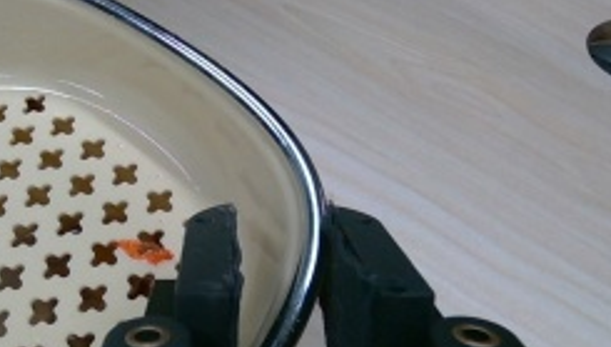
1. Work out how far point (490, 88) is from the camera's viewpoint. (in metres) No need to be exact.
The camera is 0.30 m from point (490, 88).
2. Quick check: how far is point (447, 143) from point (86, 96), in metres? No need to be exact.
Looks like 0.18 m.
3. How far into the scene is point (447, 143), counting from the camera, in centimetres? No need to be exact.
I'd estimate 28 cm.
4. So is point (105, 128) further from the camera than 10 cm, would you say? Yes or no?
yes
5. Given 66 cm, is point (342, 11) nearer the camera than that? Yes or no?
yes
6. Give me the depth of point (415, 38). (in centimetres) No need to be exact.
Maybe 32 cm.
